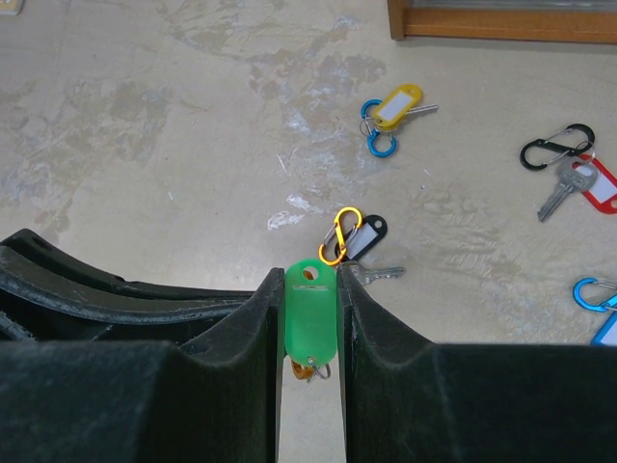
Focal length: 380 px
**Question:** From the camera's viewpoint, is pixel x=249, y=375 closer in than pixel x=284, y=388? True or false?
**Answer:** True.

**Question:** What's the length of the vector from pixel x=249, y=375 to pixel x=266, y=61 (millimeters)? No need to be exact. Tell me briefly.
**Answer:** Straight-line distance, pixel x=249, y=375 to pixel x=266, y=61: 346 mm.

**Question:** Work out how far pixel x=479, y=265 is from the camera's viewpoint. Answer in millimeters. No need to be exact. Use a full sentence.
**Answer:** The camera sees pixel x=479, y=265 at a depth of 282 mm.

**Question:** Quick one: depth of pixel x=266, y=61 (millimeters)? No need to be exact. Use a full sentence.
**Answer:** The distance from the camera to pixel x=266, y=61 comes out to 354 mm.

**Question:** How much distance separates the camera from pixel x=330, y=413 (millimeters)? No need to be exact. Use a full sentence.
**Answer:** The distance between the lens and pixel x=330, y=413 is 294 mm.

